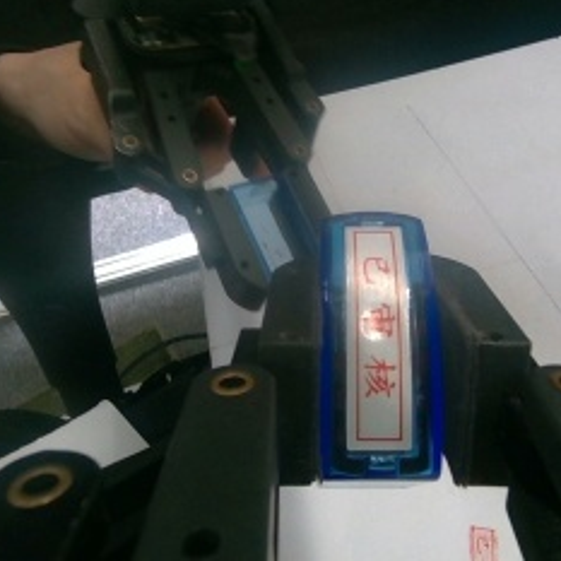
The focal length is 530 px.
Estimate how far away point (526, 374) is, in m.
0.07
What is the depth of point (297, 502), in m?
0.25
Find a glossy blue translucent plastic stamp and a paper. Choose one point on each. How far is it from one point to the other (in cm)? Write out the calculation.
Glossy blue translucent plastic stamp: pixel (379, 309), depth ≈ 8.7 cm
Paper: pixel (97, 434), depth ≈ 30.2 cm
Difference across the image ≈ 16.6 cm
Depth difference = 30.2 − 8.7 = 21.5 cm
Total distance = √(difference across the image² + depth difference²) = √(16.6² + 21.5²) = 27.2 cm
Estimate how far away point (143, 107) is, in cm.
18.4
